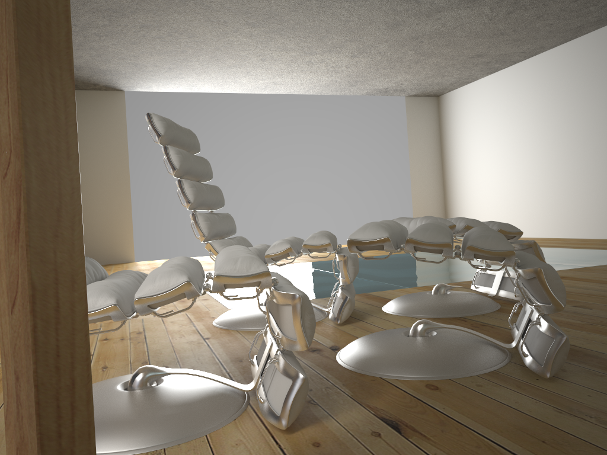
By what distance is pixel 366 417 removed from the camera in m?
1.20

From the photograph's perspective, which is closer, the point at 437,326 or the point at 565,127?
the point at 437,326

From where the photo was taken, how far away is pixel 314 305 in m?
2.48

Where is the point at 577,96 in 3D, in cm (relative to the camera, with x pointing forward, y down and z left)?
(644, -141, -336)

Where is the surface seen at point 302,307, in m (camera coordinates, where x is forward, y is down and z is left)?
(1.14, 0.21, 0.00)

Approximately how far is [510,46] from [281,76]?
9.78 feet

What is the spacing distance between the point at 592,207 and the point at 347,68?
353 cm

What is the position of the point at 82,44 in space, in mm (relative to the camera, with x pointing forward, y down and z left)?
(5555, -1767, 2340)

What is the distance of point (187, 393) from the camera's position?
1.28 metres

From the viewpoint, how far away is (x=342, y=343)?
191 cm

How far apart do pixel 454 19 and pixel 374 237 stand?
15.6ft

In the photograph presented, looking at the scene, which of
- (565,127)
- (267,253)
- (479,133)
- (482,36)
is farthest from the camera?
(479,133)

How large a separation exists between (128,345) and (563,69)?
6.45m

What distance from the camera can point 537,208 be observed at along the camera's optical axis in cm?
716

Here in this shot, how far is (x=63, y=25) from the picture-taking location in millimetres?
663

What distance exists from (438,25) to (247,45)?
2105 millimetres

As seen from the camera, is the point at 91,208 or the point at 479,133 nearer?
the point at 91,208

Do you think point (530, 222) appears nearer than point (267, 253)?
No

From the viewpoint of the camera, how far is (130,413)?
1.18 m

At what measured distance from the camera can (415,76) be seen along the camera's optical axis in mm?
7744

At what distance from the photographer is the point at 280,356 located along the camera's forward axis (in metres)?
1.22

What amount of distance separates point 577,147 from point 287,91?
413 cm

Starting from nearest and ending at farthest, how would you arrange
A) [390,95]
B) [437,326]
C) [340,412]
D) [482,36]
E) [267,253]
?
1. [340,412]
2. [437,326]
3. [267,253]
4. [482,36]
5. [390,95]
